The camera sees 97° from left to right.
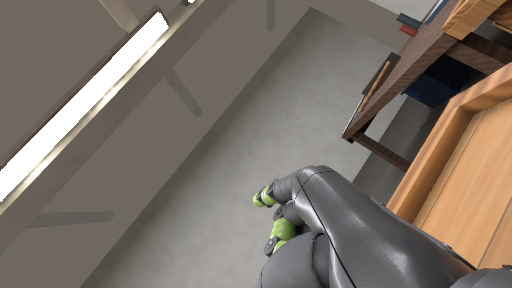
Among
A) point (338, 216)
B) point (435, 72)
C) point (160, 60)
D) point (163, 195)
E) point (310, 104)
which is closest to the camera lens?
point (338, 216)

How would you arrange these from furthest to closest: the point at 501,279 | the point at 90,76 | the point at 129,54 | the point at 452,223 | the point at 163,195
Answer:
1. the point at 163,195
2. the point at 129,54
3. the point at 90,76
4. the point at 452,223
5. the point at 501,279

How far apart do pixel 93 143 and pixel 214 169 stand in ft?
9.250

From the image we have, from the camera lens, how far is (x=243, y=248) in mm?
4669

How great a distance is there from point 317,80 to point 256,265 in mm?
4375

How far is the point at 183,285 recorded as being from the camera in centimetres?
456.2

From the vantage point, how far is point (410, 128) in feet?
12.055

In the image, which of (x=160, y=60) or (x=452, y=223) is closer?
(x=452, y=223)

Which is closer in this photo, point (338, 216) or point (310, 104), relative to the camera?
point (338, 216)

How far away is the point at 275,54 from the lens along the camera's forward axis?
19.204ft

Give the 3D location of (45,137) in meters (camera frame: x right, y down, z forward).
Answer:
(-1.965, -0.061, 2.128)

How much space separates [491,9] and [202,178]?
4.887m

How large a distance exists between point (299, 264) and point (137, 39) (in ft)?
9.112

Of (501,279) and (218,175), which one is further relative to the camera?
(218,175)

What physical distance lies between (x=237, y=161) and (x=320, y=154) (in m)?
1.866

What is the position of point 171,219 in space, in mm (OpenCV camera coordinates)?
(-1824, 1630, 4923)

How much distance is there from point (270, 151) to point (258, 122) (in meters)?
0.759

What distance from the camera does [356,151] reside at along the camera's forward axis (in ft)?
16.549

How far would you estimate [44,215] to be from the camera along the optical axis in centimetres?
278.1

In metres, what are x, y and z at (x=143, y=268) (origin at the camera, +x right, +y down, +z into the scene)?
(-2.318, 2.565, 4.697)

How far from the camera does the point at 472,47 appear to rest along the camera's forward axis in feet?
3.987

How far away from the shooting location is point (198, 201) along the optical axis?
4987mm

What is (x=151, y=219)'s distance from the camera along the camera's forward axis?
4952mm
